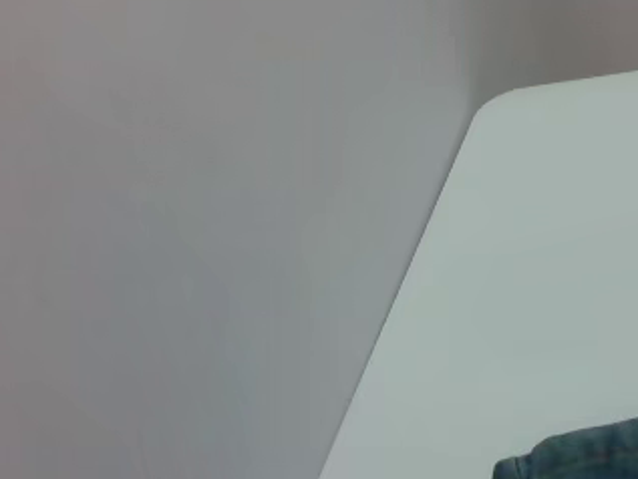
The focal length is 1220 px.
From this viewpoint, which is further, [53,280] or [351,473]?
[351,473]

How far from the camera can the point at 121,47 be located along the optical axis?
1.559ft

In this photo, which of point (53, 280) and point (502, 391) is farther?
point (502, 391)

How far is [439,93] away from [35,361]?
0.385 meters

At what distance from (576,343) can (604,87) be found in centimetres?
21.8

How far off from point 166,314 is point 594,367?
8.22 inches

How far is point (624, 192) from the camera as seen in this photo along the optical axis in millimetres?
660

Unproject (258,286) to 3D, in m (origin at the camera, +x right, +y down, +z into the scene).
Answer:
(-0.027, 0.021, 0.551)

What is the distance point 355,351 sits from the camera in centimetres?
63.1

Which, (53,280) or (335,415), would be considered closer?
(53,280)

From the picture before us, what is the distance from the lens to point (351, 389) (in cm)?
62.4

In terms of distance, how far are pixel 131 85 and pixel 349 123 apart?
0.180 m

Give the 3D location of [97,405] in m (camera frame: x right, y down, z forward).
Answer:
(-0.081, 0.061, 0.449)

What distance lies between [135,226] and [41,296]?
6.0cm

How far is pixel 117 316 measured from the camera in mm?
461

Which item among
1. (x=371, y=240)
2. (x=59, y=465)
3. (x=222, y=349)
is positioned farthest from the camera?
(x=371, y=240)

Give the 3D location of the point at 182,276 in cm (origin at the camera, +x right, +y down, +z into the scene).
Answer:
(-5.6, 1.5, 50.0)

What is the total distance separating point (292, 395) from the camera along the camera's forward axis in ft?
1.880

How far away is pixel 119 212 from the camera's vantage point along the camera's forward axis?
0.467 metres

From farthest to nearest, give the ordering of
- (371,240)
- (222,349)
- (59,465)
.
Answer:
(371,240)
(222,349)
(59,465)

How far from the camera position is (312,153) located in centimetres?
60.1

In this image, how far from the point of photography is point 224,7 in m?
0.540

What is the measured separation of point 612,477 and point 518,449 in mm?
55
